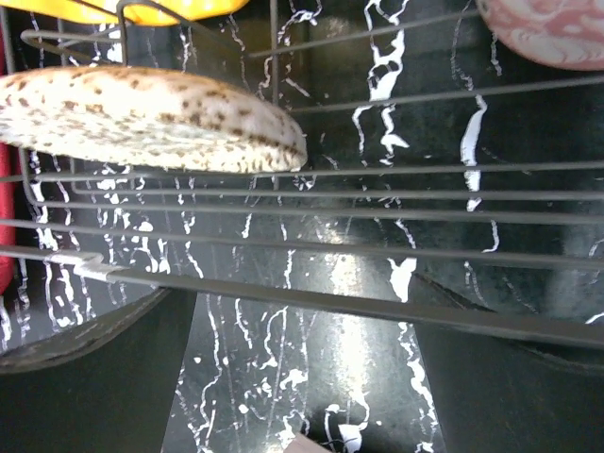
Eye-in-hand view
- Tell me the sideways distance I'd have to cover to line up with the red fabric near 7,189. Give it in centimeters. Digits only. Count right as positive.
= -26.2
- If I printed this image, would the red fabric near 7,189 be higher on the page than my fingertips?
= yes
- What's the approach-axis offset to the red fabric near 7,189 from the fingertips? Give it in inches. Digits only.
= 6.2
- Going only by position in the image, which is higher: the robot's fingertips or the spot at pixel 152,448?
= the robot's fingertips
